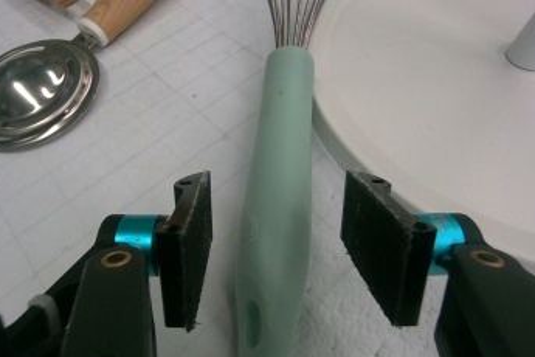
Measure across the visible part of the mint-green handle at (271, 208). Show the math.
Real span ≈ 1.9 cm
Edge pixels: (243, 206), (311, 213)
Span in pixels = √((311 - 243)² + (213 - 206)²) = 68 px
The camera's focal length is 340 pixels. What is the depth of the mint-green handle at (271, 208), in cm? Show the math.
Distance from the camera = focal length × real span / span in pixels = 340 × 1.9 / 68 = 9.5 cm
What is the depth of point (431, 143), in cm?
13.6
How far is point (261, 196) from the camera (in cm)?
9.1
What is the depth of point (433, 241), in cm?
6.7
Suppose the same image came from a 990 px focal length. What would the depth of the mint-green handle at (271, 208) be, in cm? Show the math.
Distance from the camera = focal length × real span / span in pixels = 990 × 1.9 / 68 = 27.7 cm
